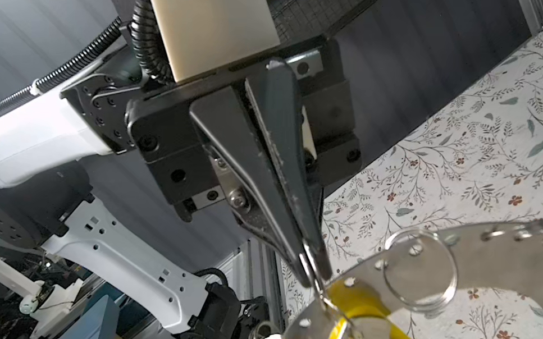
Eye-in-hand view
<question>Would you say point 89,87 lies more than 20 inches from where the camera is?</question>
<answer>no</answer>
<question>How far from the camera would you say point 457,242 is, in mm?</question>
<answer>around 108 millimetres</answer>
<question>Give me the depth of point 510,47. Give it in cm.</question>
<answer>around 75 centimetres</answer>
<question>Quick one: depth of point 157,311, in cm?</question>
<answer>around 51 centimetres</answer>
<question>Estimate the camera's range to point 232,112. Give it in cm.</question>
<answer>around 15 centimetres</answer>
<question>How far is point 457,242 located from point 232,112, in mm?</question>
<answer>around 92 millimetres</answer>
